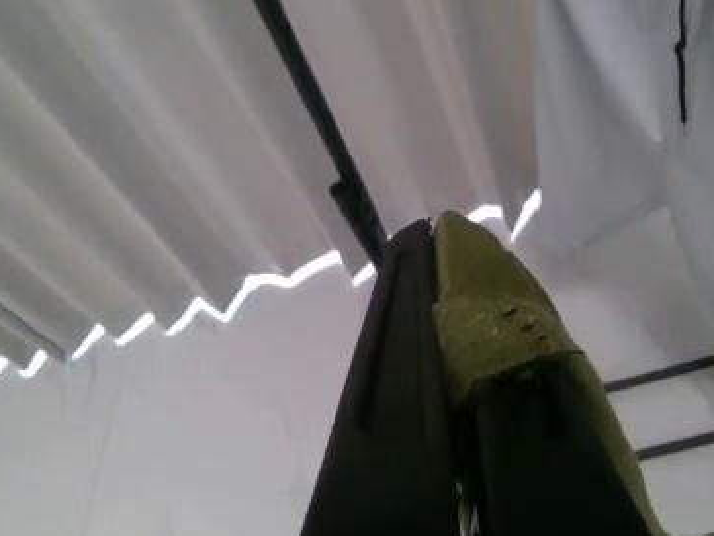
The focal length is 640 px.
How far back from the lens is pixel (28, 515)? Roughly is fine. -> 61 inches
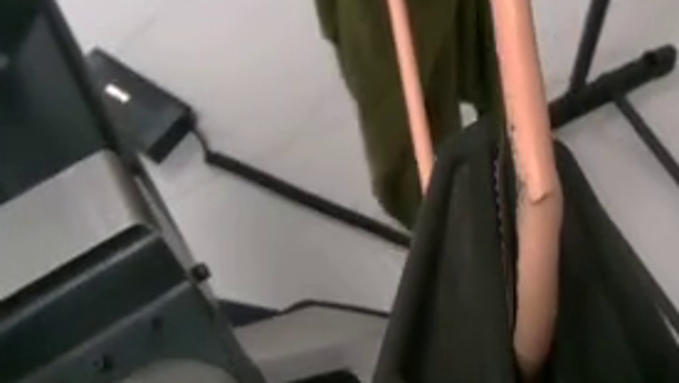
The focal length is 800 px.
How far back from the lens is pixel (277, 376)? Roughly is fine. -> 33 inches
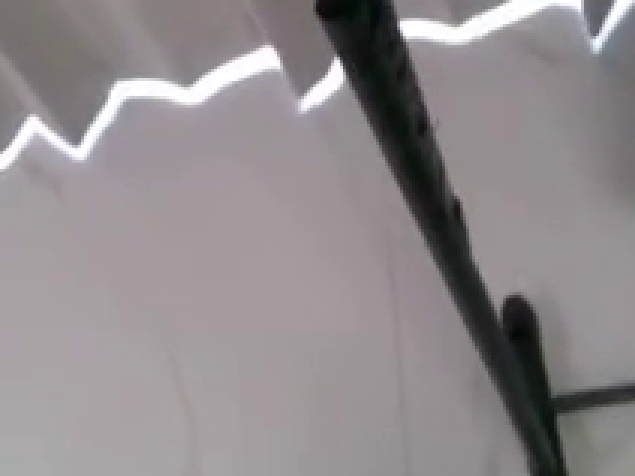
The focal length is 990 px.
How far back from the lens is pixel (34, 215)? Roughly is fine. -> 58 inches
